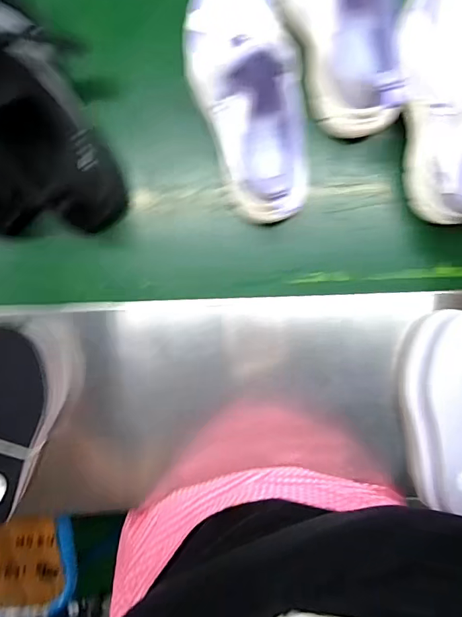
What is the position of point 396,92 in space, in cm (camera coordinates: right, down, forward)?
(14.4, -18.7, 40.4)

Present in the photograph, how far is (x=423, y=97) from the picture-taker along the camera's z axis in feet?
1.433

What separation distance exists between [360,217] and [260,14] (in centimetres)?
22.2

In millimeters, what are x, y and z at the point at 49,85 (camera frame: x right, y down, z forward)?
(-172, -211, 448)

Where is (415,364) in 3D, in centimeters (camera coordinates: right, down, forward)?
(19.4, 5.9, 46.9)

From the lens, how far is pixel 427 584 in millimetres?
211

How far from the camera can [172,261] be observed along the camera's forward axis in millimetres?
512

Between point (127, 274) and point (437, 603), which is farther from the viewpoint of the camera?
point (127, 274)

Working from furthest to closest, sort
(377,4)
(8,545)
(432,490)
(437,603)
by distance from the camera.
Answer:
(8,545)
(432,490)
(377,4)
(437,603)

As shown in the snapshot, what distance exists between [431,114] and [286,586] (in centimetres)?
41.8

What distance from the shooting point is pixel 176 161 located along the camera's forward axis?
50.9 cm

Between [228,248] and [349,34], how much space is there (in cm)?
22.8

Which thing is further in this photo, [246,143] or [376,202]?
[376,202]

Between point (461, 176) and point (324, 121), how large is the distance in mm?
148

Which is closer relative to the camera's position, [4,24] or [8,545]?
[4,24]

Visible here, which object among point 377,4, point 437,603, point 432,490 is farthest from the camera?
point 432,490

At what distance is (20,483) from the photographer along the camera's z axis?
17.72 inches

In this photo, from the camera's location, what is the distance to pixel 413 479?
494 mm

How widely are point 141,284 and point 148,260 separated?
0.027 metres

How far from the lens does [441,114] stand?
42.5 centimetres

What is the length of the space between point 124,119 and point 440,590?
0.499 m

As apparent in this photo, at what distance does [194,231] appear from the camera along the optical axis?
0.510 m

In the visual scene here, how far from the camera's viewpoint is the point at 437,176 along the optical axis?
437 millimetres
